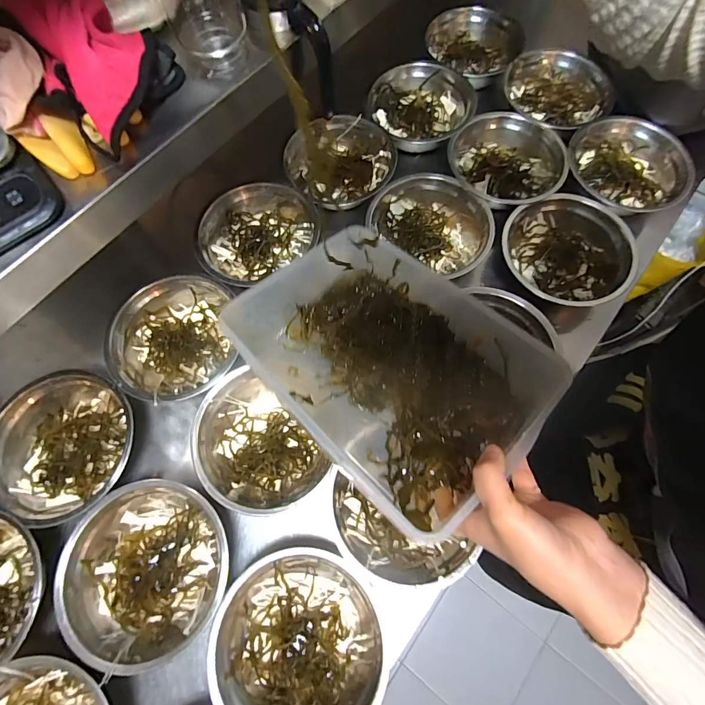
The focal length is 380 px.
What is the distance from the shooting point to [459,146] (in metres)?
0.69

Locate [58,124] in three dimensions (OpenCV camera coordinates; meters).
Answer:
(-0.249, -0.194, 0.328)

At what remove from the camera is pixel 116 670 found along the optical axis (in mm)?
419

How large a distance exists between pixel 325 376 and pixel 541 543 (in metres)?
0.25

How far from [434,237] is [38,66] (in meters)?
0.49

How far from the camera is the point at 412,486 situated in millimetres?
347

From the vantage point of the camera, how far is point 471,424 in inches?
14.62

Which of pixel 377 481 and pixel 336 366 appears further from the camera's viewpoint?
pixel 336 366

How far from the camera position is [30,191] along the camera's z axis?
318 mm

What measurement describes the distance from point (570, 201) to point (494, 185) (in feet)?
0.39

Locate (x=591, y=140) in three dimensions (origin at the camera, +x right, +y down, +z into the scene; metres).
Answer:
(0.431, -0.382, 0.687)

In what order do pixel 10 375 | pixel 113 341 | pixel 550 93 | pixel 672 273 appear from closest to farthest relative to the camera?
1. pixel 113 341
2. pixel 10 375
3. pixel 550 93
4. pixel 672 273

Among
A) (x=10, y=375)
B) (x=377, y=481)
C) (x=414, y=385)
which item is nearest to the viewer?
(x=377, y=481)

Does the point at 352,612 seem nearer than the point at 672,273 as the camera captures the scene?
Yes

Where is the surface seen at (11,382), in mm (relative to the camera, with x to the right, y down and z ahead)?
(-531, 47, 606)

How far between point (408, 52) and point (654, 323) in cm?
92.1

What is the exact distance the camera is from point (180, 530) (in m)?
0.50

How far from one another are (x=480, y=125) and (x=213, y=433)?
67.7cm

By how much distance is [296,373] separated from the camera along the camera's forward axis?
1.397ft

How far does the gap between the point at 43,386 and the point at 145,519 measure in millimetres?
224

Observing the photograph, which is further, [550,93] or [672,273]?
[672,273]

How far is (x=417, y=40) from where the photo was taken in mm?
809

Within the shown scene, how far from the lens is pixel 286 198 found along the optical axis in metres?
0.65
